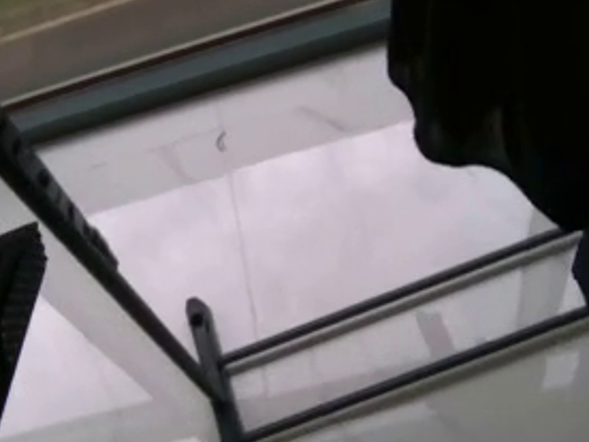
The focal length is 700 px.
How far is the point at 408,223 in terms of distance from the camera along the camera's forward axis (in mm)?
1259

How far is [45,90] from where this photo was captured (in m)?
1.49

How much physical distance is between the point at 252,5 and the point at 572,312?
0.87m

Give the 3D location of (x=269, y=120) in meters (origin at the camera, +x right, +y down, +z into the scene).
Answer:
(-0.056, -0.204, 1.439)

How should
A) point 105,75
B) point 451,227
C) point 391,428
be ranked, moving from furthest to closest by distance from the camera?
point 105,75, point 451,227, point 391,428

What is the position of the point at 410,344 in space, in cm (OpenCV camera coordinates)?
(18.5, 20.2, 113.8)

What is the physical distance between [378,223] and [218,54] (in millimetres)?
528

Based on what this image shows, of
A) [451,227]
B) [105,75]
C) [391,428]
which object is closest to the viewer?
[391,428]

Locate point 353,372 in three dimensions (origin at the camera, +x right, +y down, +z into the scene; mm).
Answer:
(91, 247, 1128)

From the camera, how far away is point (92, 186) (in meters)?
1.43

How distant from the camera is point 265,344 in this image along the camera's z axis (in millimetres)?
1154

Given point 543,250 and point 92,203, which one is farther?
point 92,203

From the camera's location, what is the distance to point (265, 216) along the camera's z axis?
131.6 cm

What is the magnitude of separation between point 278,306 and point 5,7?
0.77 meters

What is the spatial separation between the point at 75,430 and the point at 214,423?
0.24 meters

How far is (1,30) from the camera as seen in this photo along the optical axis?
1347mm

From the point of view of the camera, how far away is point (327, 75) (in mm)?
1479

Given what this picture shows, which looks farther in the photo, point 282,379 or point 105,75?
point 105,75

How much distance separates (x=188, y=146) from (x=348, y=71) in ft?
1.21

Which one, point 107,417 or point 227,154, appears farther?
point 227,154

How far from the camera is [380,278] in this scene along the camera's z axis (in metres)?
1.21

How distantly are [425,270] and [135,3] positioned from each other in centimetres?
76.9

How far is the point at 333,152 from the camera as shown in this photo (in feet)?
4.49
